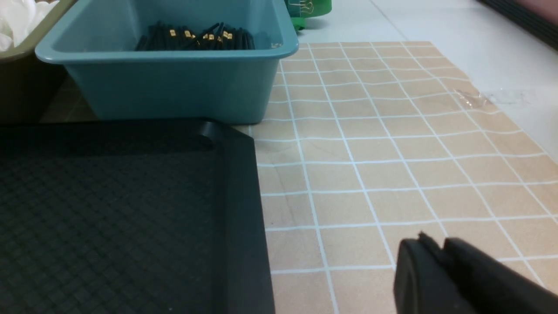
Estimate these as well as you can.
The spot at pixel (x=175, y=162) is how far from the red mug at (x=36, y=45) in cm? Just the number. No red mug in view.
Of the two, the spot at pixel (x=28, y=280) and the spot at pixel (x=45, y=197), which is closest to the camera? spot at pixel (x=28, y=280)
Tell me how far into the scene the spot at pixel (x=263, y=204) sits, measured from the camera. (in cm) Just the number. 33.7
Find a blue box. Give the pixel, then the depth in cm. (x=175, y=82), 37.2 centimeters
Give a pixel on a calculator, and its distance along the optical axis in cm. Not in view.
